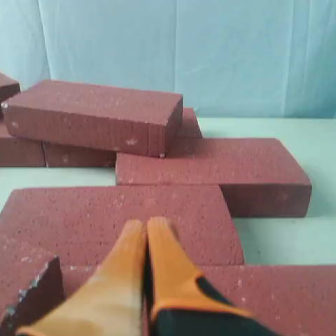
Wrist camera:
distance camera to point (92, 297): 2.8 inches
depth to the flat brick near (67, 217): 13.8 inches
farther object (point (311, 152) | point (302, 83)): point (302, 83)
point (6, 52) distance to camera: 25.2 inches
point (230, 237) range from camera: 13.3 inches
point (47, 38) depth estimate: 24.6 inches
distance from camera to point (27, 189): 15.1 inches
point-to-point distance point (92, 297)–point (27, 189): 13.5 inches
